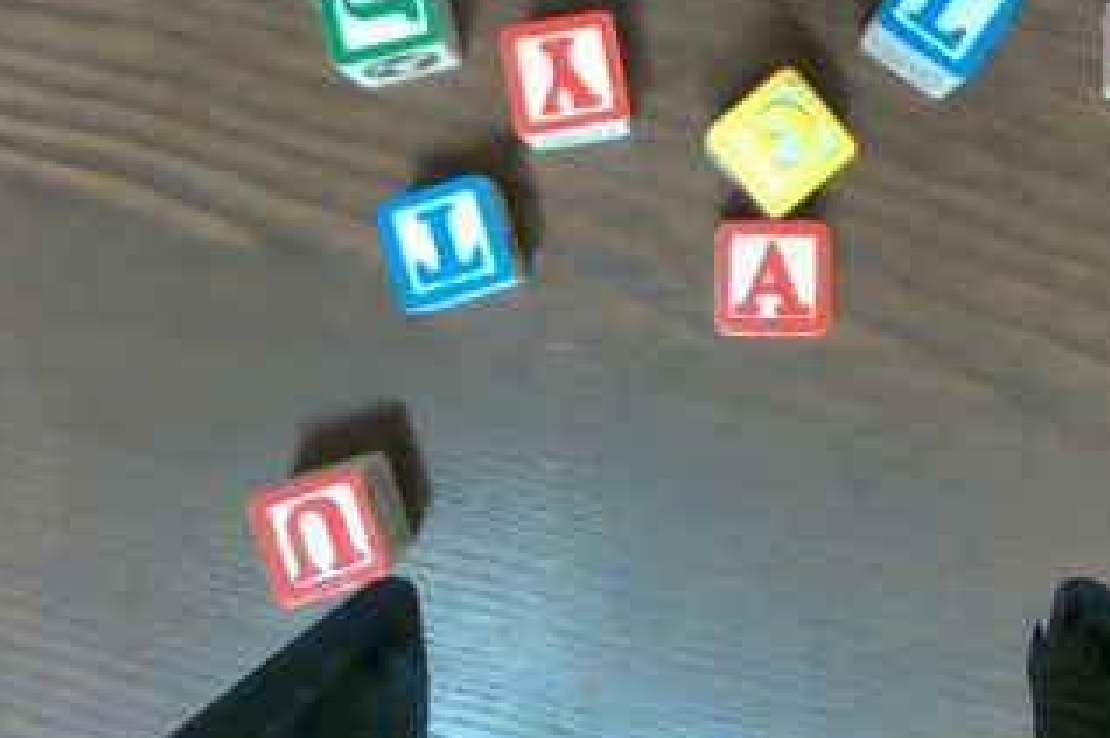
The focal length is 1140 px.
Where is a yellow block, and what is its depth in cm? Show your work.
Position in the image: (779, 148)
Opposite edges: (735, 181), (824, 108)
Size in the image = √((824 − 735)² + (181 − 108)²) = 115 px
Real size ≈ 3.1 cm
Depth = focal length × real size / size in the image = 1140 × 3.1 / 115 = 30.7 cm
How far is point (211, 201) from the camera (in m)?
0.33
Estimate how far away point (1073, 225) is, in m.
0.34
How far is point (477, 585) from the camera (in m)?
0.33
